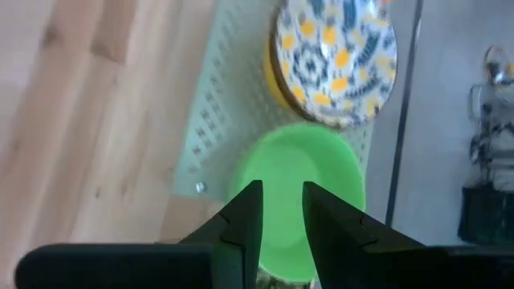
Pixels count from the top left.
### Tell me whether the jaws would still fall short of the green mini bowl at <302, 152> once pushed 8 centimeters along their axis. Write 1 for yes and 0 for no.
1

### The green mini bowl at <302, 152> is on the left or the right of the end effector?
Right

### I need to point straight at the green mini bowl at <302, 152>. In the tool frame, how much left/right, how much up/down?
Right: 2.9 centimeters, then down: 3.3 centimeters

